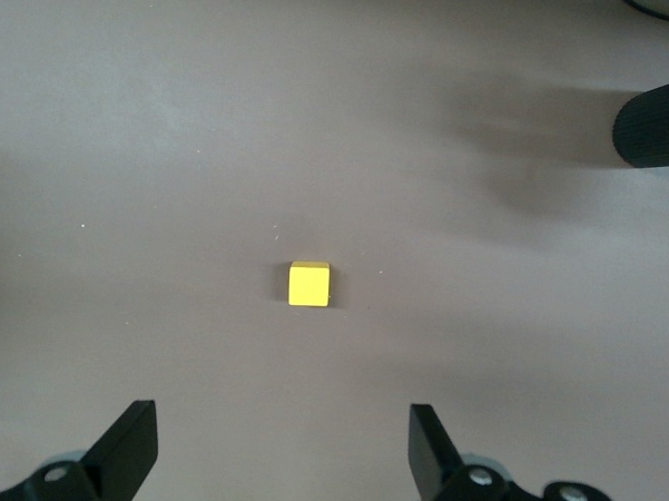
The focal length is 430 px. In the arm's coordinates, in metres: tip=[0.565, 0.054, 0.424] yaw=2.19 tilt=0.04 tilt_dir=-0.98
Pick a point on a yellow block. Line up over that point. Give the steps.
Yellow block: at (308, 286)
Going straight down, the gripper lands at: (315, 271)
Error right in the picture: about -0.009 m
Error up in the picture: about -0.019 m
Picture right, in the arm's axes = (cos(yaw), sin(yaw)) = (cos(2.19), sin(2.19)) = (-0.580, 0.814)
Picture up, in the arm's axes = (-sin(yaw), cos(yaw)) = (-0.814, -0.580)
Move = error right * picture right + error up * picture up = -0.009 * (-0.580, 0.814) + (-0.019) * (-0.814, -0.580) = (0.021, 0.004) m
Goal = tip + move = (0.565, 0.054) + (0.021, 0.004) = (0.586, 0.058) m
Length of the move = sqrt(0.021^2 + 0.004^2) = 0.021 m
Lined up already (within 0.02 m)? 0.021 >= 0.02, so no
